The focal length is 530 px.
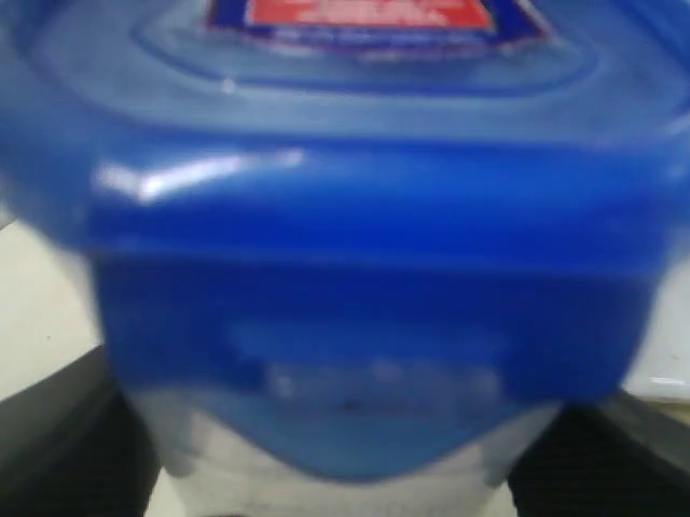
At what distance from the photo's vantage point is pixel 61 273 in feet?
1.226

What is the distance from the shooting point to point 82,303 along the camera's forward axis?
33.7cm

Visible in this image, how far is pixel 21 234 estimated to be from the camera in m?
0.441

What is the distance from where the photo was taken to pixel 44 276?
0.375m

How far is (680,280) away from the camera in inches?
9.97
